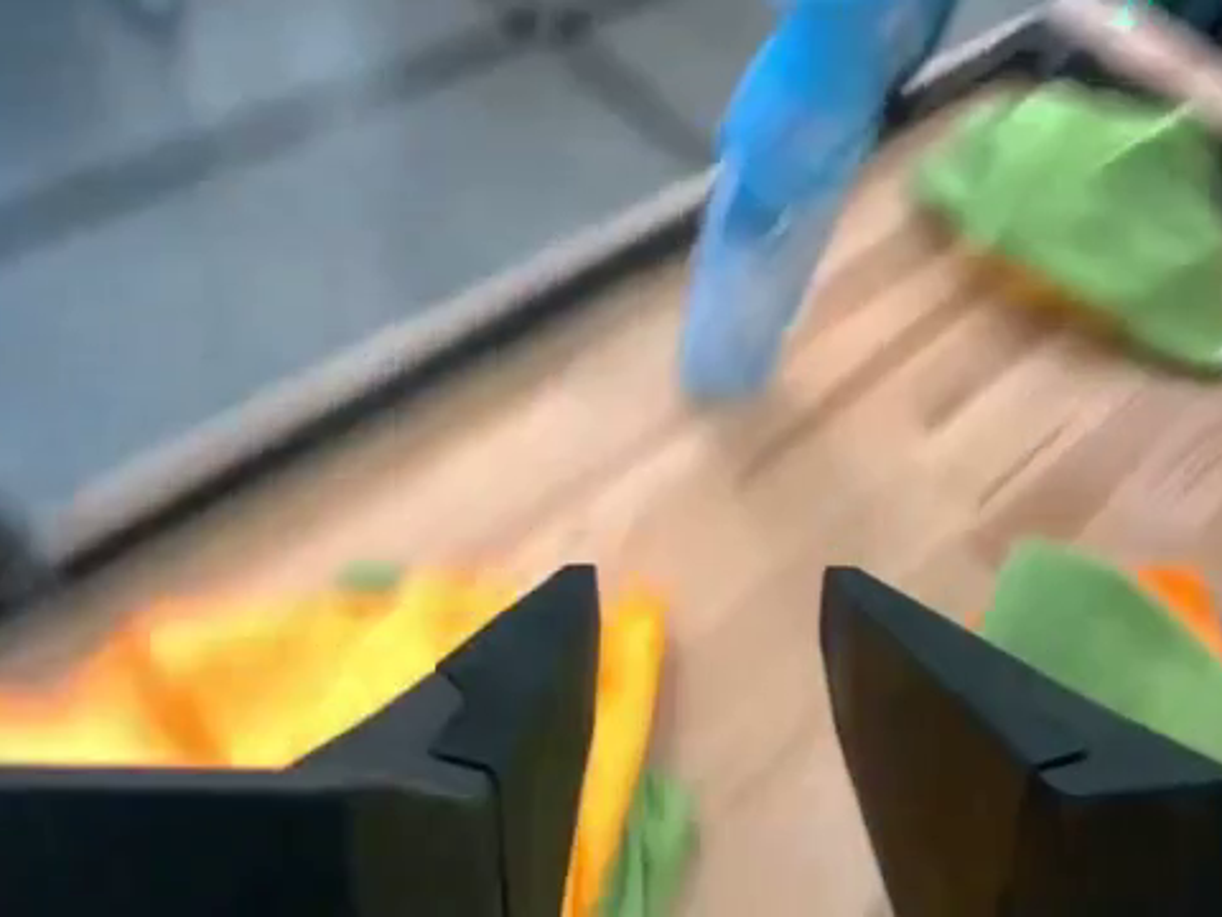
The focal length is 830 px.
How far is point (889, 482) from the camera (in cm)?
44.9
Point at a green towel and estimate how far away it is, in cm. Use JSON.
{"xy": [1073, 620], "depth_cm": 34.2}
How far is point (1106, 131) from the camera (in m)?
0.53
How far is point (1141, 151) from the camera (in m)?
0.52
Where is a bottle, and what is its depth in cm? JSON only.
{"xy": [846, 47], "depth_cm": 29.1}
